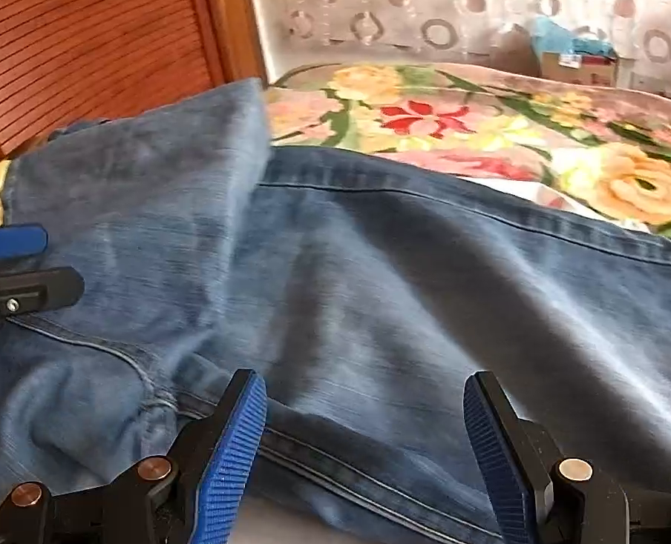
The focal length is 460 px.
### Is the separation between the surface at 568,7 and the camera under 88 inches? Reply YES or NO.
YES

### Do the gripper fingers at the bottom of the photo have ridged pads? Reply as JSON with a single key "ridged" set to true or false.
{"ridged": true}

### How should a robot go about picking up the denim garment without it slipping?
Pinch it firmly at a thick seam and lift slowly so the soft fabric doesn't slip or bunch up.

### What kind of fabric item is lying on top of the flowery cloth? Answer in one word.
Jeans

### I'd like to know which is nearer the camera: the floral blanket seen at 591,153 or the leg seen at 516,293.
The leg

### I want to know how far the surface at 185,317 is from the camera. Measure in inches.
7.8 inches

### Estimate the distance that separates the leg seen at 516,293 and the surface at 226,40. Measure in inches.
46.9 inches

